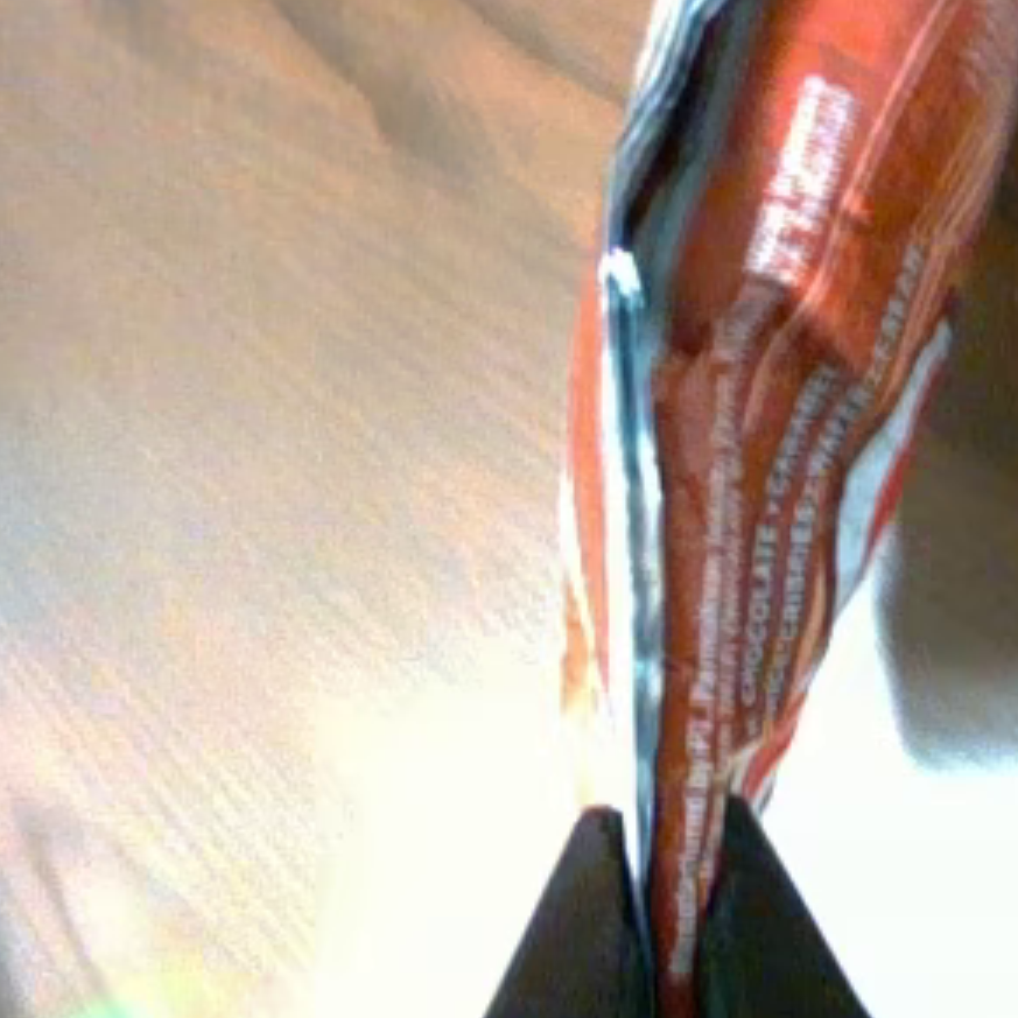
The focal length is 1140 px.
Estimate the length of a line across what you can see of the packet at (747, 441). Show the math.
Physical span: about 2.5 cm
Edge pixels: (571, 390), (897, 484)
Apparent span = sqrt((897 - 571)^2 + (484 - 390)^2) = 339 px
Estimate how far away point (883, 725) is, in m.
0.13
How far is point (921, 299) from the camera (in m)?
0.08
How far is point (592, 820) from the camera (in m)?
0.09
